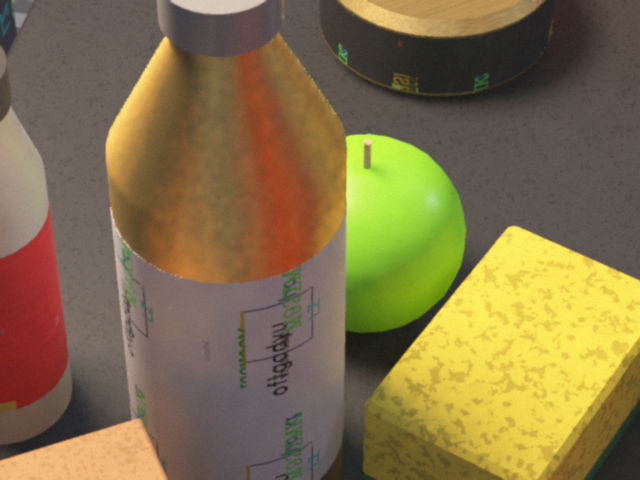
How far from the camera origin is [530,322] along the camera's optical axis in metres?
0.598

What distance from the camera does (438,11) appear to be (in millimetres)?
703

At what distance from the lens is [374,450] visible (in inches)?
23.14

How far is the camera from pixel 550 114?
71.9 centimetres

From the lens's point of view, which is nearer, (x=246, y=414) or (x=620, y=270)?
(x=246, y=414)

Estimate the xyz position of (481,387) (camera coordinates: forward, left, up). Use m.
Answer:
(0.581, -0.046, -0.042)

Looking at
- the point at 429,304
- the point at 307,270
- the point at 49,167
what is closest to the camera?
the point at 307,270

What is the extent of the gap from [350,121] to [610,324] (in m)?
0.154

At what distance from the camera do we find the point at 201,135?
491 millimetres

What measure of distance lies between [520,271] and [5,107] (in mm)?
166

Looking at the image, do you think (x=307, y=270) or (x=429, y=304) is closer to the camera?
(x=307, y=270)

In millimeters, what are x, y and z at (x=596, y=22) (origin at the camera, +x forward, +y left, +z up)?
(754, -102, 80)

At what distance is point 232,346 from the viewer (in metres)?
0.529

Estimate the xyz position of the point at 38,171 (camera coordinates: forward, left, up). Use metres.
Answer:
(0.561, 0.077, 0.019)

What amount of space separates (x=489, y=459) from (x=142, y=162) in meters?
0.135

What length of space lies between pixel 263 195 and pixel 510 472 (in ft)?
0.385

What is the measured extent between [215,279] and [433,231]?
12.0 cm

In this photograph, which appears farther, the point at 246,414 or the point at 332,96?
the point at 332,96

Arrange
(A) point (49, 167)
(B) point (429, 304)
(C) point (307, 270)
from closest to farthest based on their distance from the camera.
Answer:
(C) point (307, 270), (B) point (429, 304), (A) point (49, 167)

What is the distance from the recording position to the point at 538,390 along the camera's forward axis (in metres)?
0.580

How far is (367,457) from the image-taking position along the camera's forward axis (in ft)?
1.942

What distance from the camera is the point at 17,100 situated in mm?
723

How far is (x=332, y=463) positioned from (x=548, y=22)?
0.693 ft
